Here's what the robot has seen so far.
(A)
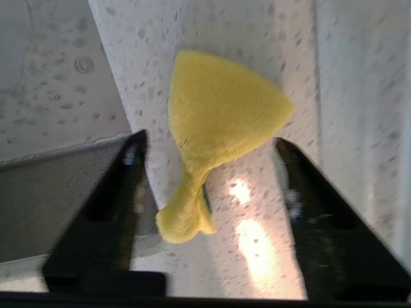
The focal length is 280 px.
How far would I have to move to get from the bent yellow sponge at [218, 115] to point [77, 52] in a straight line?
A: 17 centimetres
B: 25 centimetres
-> B
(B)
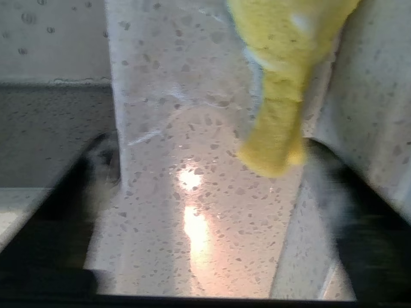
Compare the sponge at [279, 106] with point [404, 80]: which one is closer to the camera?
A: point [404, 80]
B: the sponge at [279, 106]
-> A
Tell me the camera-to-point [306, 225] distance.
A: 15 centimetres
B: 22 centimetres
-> A
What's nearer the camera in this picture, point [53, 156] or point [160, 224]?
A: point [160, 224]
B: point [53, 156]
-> A
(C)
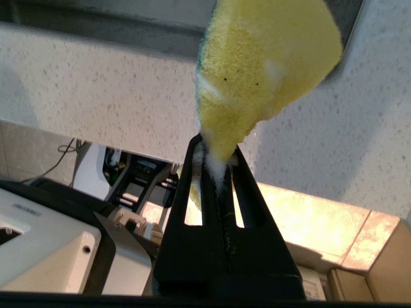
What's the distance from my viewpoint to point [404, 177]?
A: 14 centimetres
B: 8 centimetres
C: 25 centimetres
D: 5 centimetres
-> C
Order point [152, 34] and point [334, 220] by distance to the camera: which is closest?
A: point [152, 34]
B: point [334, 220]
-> A
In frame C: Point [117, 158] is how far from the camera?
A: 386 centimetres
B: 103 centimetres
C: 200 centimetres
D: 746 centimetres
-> B
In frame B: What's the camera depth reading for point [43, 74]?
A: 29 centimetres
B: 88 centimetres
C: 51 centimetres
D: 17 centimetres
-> A
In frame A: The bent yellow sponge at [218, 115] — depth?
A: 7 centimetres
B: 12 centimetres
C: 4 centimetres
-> B
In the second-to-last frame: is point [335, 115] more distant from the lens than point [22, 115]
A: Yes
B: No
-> B
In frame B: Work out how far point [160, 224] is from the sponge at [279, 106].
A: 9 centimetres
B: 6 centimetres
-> A
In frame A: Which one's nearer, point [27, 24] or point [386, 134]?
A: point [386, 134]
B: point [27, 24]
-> A
